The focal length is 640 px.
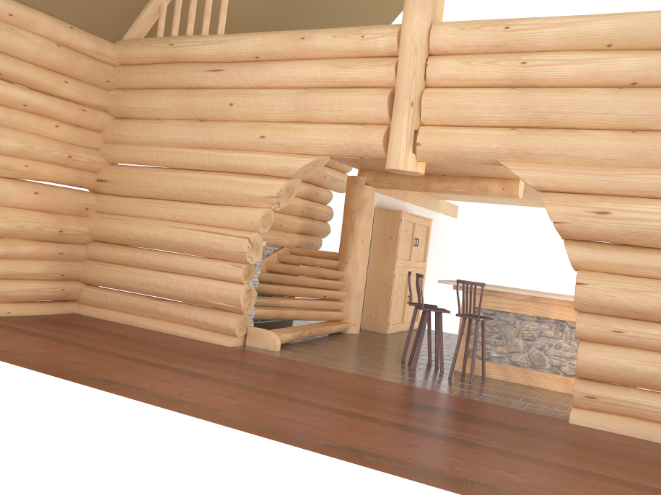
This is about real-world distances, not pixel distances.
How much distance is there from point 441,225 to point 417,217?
3548 mm

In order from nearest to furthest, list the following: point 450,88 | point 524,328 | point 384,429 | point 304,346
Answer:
point 384,429, point 450,88, point 524,328, point 304,346

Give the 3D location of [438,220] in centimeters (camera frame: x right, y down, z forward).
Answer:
(273, -70, 1616)

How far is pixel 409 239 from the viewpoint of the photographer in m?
12.9

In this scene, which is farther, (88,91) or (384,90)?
(88,91)

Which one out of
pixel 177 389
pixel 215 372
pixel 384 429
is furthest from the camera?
pixel 215 372

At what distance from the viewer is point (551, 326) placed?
8.64 metres

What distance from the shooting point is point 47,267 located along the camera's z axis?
385 inches

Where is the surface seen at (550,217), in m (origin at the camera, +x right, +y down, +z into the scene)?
(2.42, -0.33, 6.99)

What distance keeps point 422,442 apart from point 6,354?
14.7ft

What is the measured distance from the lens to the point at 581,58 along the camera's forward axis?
7063 millimetres

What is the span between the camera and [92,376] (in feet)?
20.9

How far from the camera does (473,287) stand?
8.95 metres

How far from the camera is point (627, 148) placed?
6712mm

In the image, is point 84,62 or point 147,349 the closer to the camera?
point 147,349

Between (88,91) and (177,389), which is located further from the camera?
(88,91)

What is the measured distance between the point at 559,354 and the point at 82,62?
26.7 feet

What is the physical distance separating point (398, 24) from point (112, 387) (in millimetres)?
5515

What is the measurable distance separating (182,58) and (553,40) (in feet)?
18.0

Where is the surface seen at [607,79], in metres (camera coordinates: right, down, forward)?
(3.05, -1.85, 6.96)

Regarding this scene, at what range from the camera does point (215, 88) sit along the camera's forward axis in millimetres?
9543

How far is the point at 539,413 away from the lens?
7062mm

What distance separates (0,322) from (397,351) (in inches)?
228
